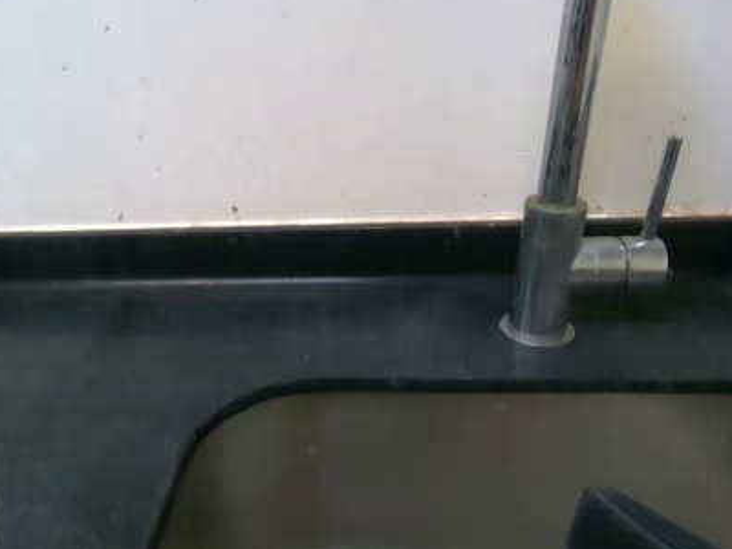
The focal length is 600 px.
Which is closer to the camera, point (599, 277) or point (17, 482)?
point (17, 482)

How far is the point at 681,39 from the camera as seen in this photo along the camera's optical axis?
18.18 inches

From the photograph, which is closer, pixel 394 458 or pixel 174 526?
pixel 174 526

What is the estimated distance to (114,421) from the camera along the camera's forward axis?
34.2 cm

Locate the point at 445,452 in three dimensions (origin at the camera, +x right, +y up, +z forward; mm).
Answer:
(51, -119, 406)

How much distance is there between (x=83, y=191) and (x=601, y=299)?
1.387 feet

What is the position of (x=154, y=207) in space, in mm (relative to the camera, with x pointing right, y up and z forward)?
(-179, 57, 490)

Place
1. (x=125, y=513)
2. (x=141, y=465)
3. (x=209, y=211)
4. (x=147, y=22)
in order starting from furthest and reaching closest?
(x=209, y=211)
(x=147, y=22)
(x=141, y=465)
(x=125, y=513)

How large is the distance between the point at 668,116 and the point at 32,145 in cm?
49.6

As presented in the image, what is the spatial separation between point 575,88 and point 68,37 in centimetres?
35.5

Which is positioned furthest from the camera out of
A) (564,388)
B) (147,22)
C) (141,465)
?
(147,22)

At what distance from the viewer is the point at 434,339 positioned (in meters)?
0.43

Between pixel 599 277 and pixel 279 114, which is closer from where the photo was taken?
pixel 599 277

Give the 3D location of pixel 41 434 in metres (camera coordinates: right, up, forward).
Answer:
(-0.194, -0.096, 0.331)

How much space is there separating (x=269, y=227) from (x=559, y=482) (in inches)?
11.18

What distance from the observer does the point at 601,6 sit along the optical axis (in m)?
0.35

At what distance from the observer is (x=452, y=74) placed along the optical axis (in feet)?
1.51

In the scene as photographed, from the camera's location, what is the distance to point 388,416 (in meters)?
0.39

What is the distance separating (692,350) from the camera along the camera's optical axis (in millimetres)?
421

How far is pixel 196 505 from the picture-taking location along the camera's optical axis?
1.056 feet

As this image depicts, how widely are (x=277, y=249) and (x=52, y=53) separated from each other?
23.1cm

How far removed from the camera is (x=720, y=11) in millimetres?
456

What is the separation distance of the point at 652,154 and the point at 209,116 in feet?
1.12
